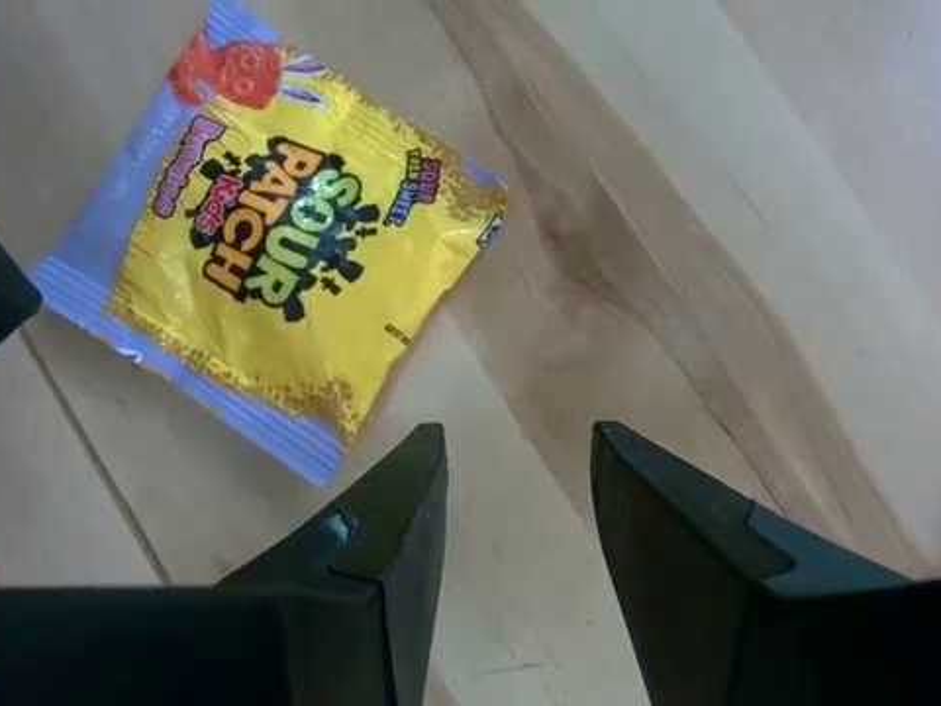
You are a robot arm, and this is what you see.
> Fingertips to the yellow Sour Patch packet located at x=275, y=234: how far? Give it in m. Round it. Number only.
0.07
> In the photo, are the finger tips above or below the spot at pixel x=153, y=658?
above
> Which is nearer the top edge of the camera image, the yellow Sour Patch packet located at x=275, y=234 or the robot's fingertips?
the yellow Sour Patch packet located at x=275, y=234
